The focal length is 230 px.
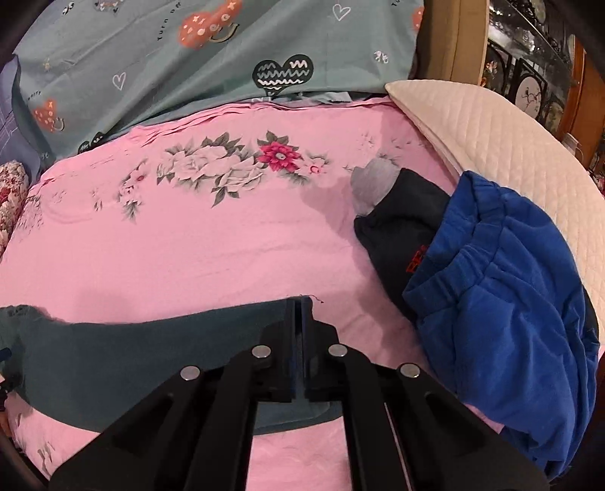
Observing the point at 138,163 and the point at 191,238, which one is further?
the point at 138,163

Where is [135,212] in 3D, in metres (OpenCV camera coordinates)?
(-0.246, -0.051, 0.285)

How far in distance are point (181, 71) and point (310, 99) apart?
321 millimetres

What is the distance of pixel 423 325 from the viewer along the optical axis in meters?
0.178

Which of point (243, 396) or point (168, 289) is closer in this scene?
point (243, 396)

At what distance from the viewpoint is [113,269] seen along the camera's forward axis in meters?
0.227

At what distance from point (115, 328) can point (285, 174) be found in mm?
302

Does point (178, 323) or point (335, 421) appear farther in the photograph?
point (178, 323)

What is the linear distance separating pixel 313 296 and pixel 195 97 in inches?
21.05

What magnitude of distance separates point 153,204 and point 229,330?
23.2 centimetres

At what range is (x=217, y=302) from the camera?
211 millimetres

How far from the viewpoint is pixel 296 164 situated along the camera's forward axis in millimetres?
352

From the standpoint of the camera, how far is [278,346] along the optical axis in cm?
8.2

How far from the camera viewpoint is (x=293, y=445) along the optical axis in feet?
0.435

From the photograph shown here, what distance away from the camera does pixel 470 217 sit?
0.677 feet

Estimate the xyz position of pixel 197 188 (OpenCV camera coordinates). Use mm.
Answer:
(-148, -84, 308)

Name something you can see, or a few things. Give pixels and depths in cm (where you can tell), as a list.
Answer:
- pant leg (151, 348): 17.0 cm
- teal heart-print pillow (189, 57)
- white quilted pillow (492, 125)

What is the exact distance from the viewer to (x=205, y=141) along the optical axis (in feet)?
1.260
